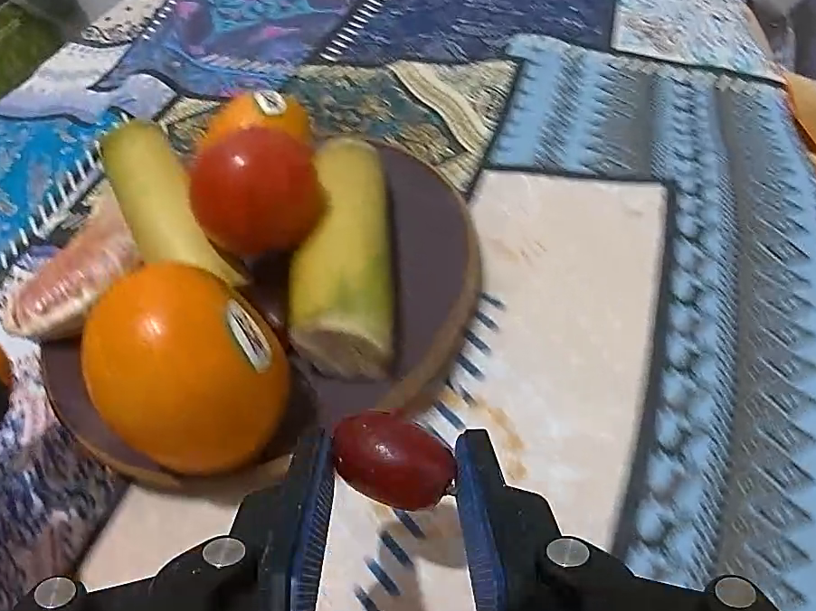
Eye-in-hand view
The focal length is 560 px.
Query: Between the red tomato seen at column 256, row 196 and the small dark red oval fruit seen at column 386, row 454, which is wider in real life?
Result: the red tomato
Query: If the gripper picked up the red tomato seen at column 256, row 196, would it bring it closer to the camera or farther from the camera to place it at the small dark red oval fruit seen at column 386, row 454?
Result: closer
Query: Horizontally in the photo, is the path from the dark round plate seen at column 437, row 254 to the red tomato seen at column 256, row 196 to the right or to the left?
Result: left
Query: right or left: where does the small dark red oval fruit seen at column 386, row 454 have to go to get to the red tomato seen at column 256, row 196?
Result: left
